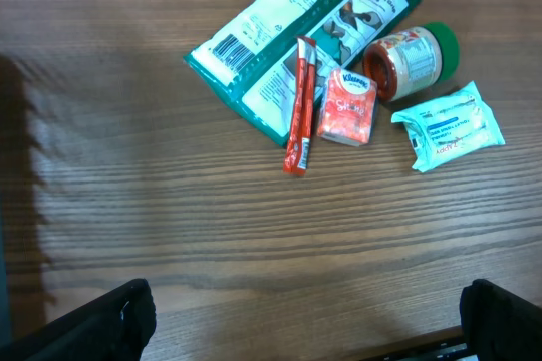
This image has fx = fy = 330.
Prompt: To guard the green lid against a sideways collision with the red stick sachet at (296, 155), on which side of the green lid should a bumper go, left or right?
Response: left

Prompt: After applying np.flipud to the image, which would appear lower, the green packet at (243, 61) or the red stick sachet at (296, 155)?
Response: the green packet

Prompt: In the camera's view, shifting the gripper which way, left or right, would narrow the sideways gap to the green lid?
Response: right

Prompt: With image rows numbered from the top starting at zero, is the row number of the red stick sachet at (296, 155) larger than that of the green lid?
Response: yes

